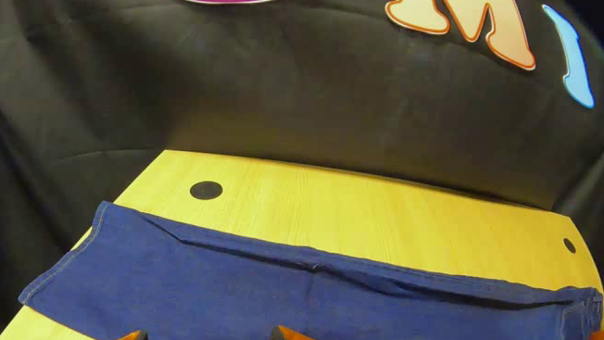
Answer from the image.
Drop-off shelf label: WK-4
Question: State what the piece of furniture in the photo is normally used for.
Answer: Holding things or working on

Question: Estimate how far from the lens the table at (354,219) is. (Unit: centimetres) Roughly is fine. Leave out the unit.
Answer: 46

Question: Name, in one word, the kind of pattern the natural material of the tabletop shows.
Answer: Woodgrain

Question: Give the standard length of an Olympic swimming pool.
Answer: An Olympic swimming pool is 50 metres long.

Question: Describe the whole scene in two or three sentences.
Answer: A dark blue denim item lies stretched out across a light yellow wooden table. Black fabric hangs behind the table, with parts of colourful letter-like shapes on it near the top. Small orange tips show at the bottom edge of the view.

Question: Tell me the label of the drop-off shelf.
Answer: The drop-off shelf is labelled WK-4.

Question: I'd like the distance from the camera to the jeans at (317,311). (Unit: centimetres) Roughly is fine. Leave out the unit.
Answer: 28

